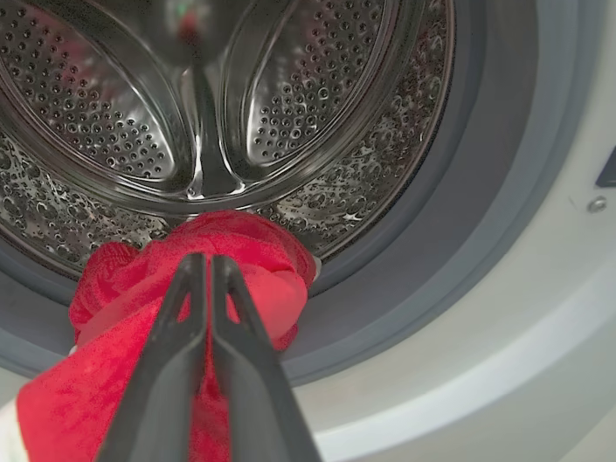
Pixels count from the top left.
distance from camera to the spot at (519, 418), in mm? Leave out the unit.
337
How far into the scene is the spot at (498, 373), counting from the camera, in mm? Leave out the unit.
285
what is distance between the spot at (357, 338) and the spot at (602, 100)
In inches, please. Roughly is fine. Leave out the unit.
6
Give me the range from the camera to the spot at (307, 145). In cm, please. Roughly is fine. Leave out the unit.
56
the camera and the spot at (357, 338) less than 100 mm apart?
Nope
